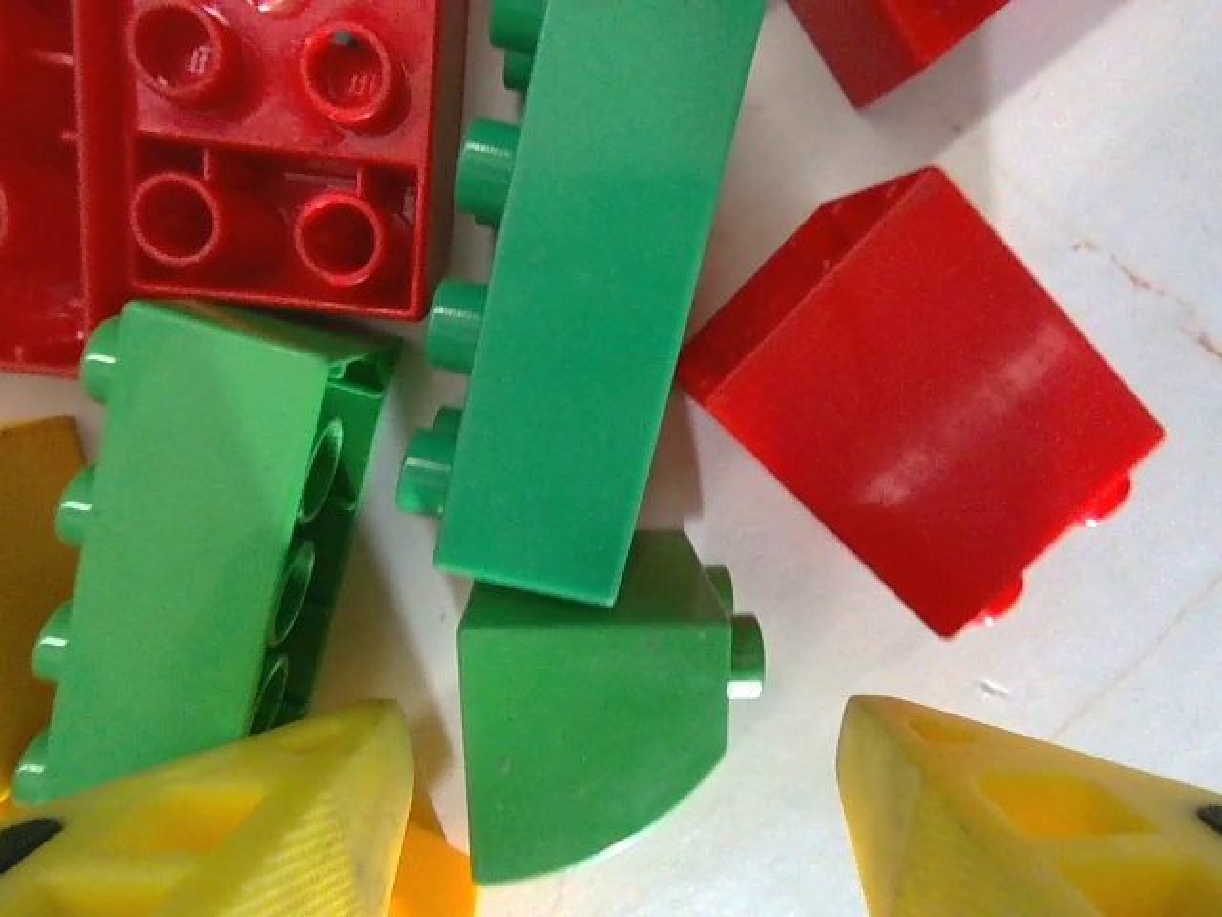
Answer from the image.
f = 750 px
In which direction, leftward or rightward from the camera, would a sideways sweep of the small green curved brick near column 594, row 734 bring it into contact with the red brick near column 917, row 392? Rightward.
Which of the red brick near column 917, row 392 or the long green brick near column 575, row 287 would come nearer the other if slid leftward in the camera's view? The red brick.
